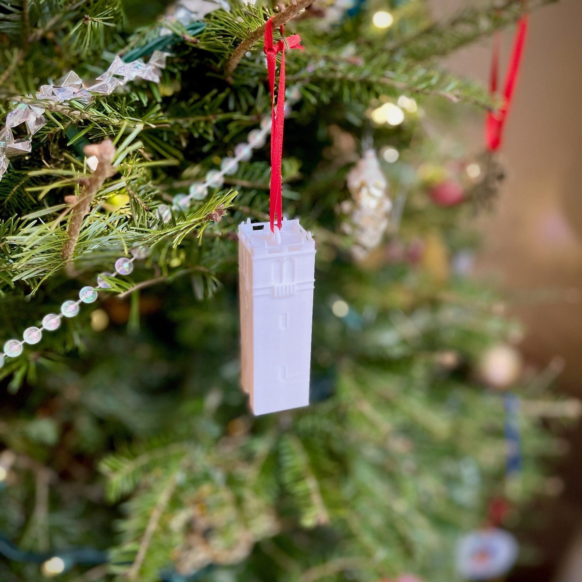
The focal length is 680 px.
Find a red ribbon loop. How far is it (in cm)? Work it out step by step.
Pixel: (277, 114)
Edge pixels: (272, 17), (273, 231)
Size in the image = √((273 − 272)² + (231 − 17)²) = 214 px
True size ≈ 9.1 cm
Distance from the camera = focal length × true size ÷ size in the image = 680 × 9.1 ÷ 214 = 28.9 cm
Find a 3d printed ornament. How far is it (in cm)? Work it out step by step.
Pixel: (274, 277)
Edge pixels: (271, 21), (274, 411)
Size in the image = √((274 − 271)² + (411 − 21)²) = 390 px
True size ≈ 17.4 cm
Distance from the camera = focal length × true size ÷ size in the image = 680 × 17.4 ÷ 390 = 30.3 cm
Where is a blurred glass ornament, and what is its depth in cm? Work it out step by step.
Pixel: (367, 205)
Edge pixels: (364, 258), (369, 148)
Size in the image = √((369 − 364)² + (258 − 148)²) = 110 px
True size ≈ 6.2 cm
Distance from the camera = focal length × true size ÷ size in the image = 680 × 6.2 ÷ 110 = 38.3 cm
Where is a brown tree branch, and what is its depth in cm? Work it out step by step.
Pixel: (88, 192)
Edge pixels: (63, 257), (109, 140)
Size in the image = √((109 − 63)² + (257 − 140)²) = 126 px
True size ≈ 4.6 cm
Distance from the camera = focal length × true size ÷ size in the image = 680 × 4.6 ÷ 126 = 24.8 cm
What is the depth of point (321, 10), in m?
0.379
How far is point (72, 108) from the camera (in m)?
0.267
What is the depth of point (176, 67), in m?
0.330
